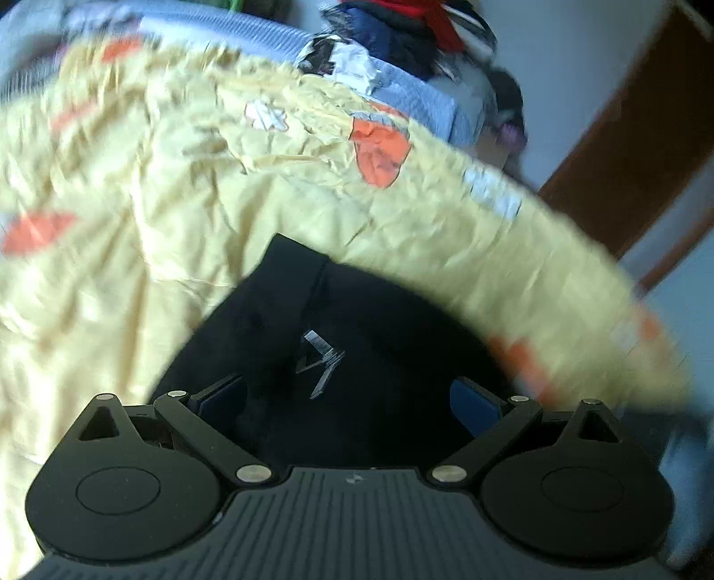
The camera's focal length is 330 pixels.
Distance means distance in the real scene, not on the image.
Q1. how far point (340, 418) from point (193, 365)
A1. approx 85 mm

Q2. distance from camera to point (340, 418)?
A2. Depth: 174 mm.

Q3. What is the depth value of point (500, 214)?
A3. Estimated at 413 mm.

Q4. Tell me the distance from the camera to point (274, 242).
A4. Around 233 mm.

Q5. Range to point (545, 370)?
A5. I'd estimate 271 mm.

Q6. From this vantage point, how far off is point (325, 441)?
A6. It's about 163 mm away.

Q7. Tell me the distance from the viewpoint to point (284, 448).
A7. Point (284, 448) sits about 154 mm away.

